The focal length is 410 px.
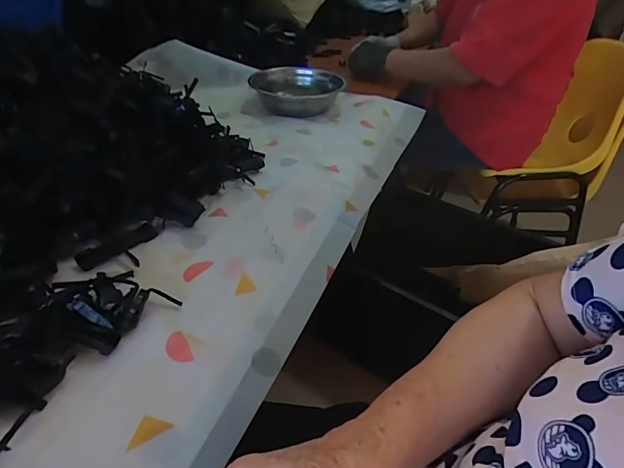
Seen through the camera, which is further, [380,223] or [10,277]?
[380,223]

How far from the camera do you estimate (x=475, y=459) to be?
0.255m

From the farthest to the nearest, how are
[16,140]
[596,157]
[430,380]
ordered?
1. [596,157]
2. [16,140]
3. [430,380]

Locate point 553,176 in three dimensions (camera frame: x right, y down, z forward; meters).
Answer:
(0.634, -0.151, 1.078)

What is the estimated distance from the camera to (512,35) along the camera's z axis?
0.827 meters

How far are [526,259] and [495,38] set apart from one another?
19.64 inches

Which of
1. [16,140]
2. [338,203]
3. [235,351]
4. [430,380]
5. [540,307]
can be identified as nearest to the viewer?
[430,380]

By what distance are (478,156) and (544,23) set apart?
13.33 inches

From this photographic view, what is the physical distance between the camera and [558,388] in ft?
0.778

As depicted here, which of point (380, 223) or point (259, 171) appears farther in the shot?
point (380, 223)

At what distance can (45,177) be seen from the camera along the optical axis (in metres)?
0.480

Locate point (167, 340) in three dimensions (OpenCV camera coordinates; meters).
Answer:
(-0.137, 0.101, 0.391)

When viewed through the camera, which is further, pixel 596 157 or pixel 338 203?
pixel 596 157

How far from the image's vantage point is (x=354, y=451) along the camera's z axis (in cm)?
22.4

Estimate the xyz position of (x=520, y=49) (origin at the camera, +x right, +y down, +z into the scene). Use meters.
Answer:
(0.438, -0.388, 0.863)

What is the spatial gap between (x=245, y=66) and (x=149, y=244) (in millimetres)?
592

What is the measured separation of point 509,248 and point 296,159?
78.9cm

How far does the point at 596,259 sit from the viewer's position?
0.287 metres

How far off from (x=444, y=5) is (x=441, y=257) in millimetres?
722

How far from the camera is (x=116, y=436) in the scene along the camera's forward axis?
317 millimetres

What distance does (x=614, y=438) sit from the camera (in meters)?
0.191

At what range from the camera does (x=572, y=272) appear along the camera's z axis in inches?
11.82

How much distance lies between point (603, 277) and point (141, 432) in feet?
1.161
